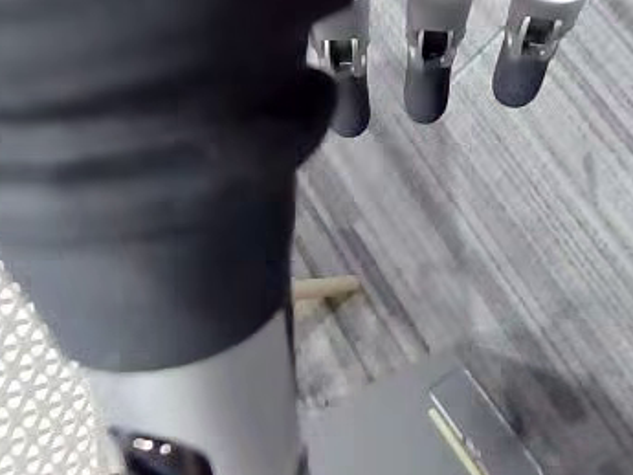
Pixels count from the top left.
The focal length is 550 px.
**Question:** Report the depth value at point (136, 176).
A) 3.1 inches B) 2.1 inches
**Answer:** B

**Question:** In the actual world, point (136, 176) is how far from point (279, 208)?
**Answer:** 0.6 inches

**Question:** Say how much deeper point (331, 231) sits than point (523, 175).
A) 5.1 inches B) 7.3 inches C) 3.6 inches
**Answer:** B

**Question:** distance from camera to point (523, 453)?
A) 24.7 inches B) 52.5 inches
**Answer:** A

